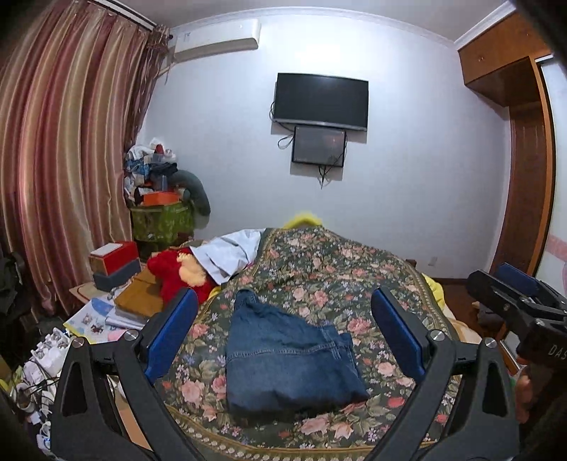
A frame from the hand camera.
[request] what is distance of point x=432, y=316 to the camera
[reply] 495mm
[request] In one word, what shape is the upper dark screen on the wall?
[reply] Rectangular
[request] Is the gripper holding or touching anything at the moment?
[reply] No, the gripper in front doesn't appear to be holding anything.
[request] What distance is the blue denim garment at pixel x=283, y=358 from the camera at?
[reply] 345mm
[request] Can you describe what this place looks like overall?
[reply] It looks like a lived-in bedroom with pale walls, tall striped curtains on the left and wooden cabinetry on the right. A bed with a dark floral cover fills the middle, with a piece of blue clothing lying on it and assorted belongings piled beside it. Two dark screens hang on the far wall, and black gripper arms with blue pads reach in from the bottom.
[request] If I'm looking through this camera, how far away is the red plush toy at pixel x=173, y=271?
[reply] 656mm
